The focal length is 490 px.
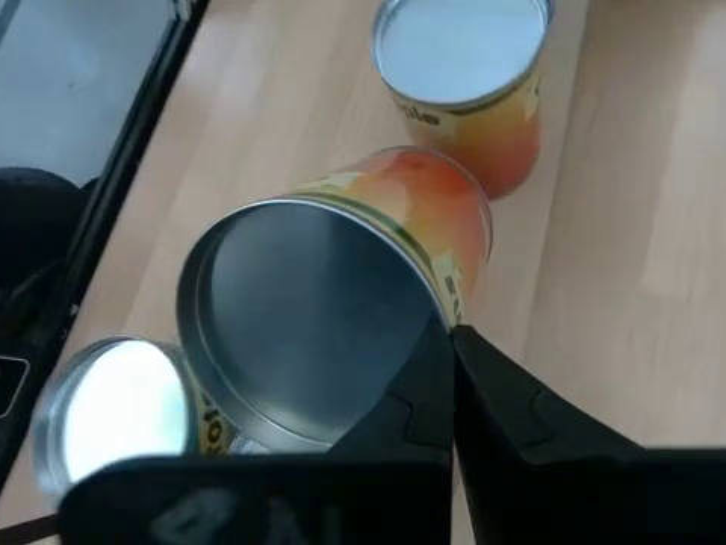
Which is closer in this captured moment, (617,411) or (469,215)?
(469,215)

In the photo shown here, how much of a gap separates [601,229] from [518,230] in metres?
0.068

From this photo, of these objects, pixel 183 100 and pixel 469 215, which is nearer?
pixel 469 215

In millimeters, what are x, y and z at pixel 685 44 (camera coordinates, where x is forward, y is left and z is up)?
(290, -205, 145)

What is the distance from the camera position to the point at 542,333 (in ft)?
0.908

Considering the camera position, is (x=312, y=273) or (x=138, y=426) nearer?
(x=312, y=273)

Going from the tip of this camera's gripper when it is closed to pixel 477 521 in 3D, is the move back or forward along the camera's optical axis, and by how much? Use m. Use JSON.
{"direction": "back", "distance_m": 0.028}

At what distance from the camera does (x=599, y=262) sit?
0.906 ft

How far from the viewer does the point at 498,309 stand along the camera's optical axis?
0.244 meters

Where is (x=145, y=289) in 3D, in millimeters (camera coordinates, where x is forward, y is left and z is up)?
(371, 157, -13)

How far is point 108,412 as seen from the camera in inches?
7.48

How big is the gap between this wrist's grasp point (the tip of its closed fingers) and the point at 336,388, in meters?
0.033

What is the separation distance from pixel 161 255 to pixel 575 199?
0.962 feet

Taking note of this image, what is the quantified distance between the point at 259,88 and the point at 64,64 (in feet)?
5.677

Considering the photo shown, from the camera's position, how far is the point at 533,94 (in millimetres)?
191

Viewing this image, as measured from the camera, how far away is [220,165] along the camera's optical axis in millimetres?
378

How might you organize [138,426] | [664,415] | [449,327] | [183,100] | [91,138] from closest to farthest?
[449,327], [138,426], [664,415], [183,100], [91,138]

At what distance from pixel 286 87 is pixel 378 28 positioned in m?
0.140

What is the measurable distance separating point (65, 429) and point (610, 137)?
31.8 centimetres

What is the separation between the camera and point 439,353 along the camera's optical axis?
0.293ft

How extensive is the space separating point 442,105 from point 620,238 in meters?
0.162

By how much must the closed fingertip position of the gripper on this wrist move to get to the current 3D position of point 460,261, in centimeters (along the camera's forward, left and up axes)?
(1.3, -0.4, 2.1)

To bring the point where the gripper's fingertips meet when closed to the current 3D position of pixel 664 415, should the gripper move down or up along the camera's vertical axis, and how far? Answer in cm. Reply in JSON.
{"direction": "down", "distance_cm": 5.8}

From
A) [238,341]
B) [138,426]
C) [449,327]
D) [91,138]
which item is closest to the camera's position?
[449,327]

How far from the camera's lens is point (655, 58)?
0.965 feet

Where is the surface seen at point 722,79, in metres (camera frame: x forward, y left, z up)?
(0.278, -0.220, 0.118)

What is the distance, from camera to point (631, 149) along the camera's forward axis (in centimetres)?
28.5
